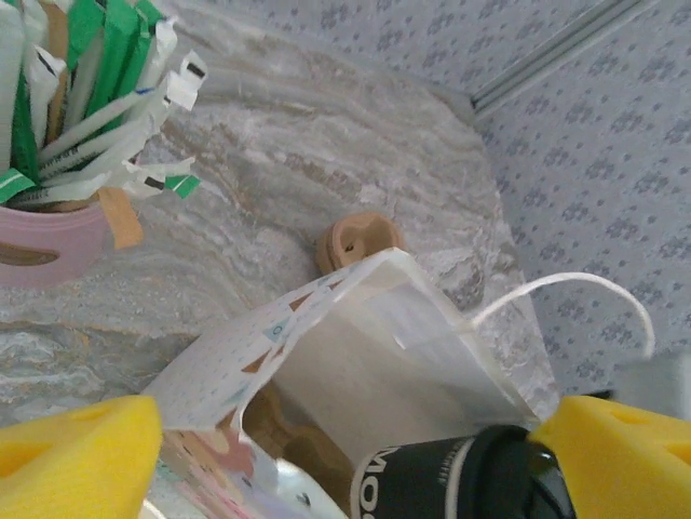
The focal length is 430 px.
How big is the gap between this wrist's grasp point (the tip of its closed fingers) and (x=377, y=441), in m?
0.277

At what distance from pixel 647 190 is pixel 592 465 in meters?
0.791

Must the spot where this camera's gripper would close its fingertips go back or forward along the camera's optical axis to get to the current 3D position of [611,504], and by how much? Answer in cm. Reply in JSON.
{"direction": "back", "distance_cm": 1.9}

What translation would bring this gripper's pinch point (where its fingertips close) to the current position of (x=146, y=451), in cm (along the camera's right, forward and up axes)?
(-4.4, -0.5, -0.5)

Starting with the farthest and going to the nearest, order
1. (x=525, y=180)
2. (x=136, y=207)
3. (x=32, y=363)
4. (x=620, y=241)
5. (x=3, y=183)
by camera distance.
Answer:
(x=525, y=180) > (x=620, y=241) > (x=136, y=207) > (x=32, y=363) > (x=3, y=183)

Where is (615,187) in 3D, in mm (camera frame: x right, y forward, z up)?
(470, 744, 128)

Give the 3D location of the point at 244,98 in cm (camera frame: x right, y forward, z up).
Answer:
(-13.2, 52.4, 20.0)

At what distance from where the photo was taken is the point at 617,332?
2.450ft

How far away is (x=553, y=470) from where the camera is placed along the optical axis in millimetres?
222

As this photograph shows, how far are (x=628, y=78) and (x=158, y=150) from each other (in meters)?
0.765

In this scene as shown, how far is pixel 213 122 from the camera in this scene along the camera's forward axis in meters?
0.485

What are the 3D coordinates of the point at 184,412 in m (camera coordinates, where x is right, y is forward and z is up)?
(-0.082, 0.208, -0.075)

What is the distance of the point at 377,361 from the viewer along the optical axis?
28.9 centimetres

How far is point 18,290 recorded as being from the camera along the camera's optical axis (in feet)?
1.084

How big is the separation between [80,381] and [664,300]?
0.817m

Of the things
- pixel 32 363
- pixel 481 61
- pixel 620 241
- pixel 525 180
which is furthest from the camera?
pixel 525 180

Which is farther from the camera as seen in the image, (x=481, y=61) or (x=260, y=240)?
(x=481, y=61)

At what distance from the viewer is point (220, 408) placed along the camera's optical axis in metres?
0.172

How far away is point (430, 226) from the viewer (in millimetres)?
672

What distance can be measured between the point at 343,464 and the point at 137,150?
1.024 ft

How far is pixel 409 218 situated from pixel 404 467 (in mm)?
444

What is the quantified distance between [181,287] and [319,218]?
196mm

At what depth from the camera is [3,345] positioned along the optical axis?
0.315 meters

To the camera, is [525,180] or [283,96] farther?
[525,180]

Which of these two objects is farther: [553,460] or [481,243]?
[481,243]

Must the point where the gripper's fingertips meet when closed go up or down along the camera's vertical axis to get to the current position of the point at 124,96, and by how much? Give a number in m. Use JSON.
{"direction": "up", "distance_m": 0.122}

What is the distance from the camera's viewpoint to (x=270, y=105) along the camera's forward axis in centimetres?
54.7
